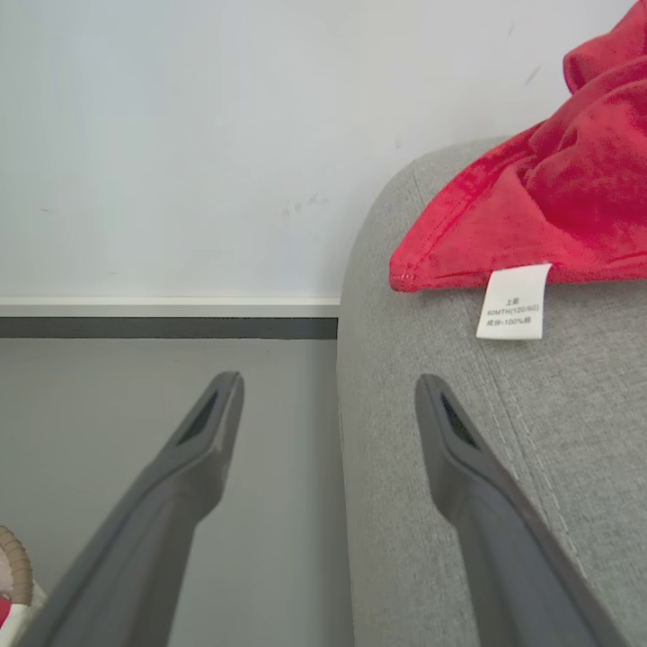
how wide would u say the small white label tag is
(Unit: cm) Digits only.
2

How far does the camera sit from the small white label tag in cm? Digits only.
17

